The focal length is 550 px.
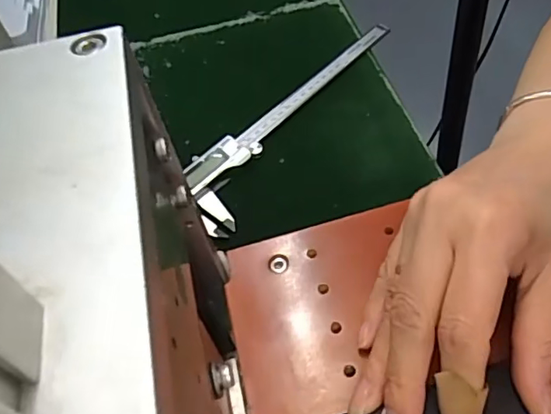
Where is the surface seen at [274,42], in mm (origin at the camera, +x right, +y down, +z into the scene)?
(2, -172, 566)

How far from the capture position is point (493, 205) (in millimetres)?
193

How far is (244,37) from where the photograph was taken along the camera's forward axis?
0.567 meters

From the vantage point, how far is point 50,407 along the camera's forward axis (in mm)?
103

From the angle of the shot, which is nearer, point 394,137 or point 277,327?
point 277,327

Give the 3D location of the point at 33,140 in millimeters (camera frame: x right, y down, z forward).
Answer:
(-58, -17, 143)

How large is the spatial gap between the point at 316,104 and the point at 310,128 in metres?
0.029

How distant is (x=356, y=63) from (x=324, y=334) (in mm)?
336

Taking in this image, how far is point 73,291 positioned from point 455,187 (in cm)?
14.3

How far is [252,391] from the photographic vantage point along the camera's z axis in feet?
0.772

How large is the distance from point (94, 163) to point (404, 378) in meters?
0.132

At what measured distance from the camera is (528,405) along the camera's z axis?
0.672 ft

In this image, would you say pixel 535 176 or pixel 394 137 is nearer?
pixel 535 176

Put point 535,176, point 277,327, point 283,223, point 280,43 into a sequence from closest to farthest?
point 535,176 → point 277,327 → point 283,223 → point 280,43

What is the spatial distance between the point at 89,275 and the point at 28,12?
1.775ft

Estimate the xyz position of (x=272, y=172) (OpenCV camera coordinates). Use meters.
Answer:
(0.000, -0.029, 0.451)

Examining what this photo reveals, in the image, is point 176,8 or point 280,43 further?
point 176,8

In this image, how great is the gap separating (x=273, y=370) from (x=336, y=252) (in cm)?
6.3

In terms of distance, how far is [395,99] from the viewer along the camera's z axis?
483mm

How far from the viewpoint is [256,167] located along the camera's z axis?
454 millimetres

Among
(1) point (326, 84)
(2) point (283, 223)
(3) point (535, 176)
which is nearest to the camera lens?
(3) point (535, 176)

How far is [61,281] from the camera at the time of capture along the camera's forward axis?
11.8cm

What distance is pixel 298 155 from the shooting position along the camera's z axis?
1.497 feet
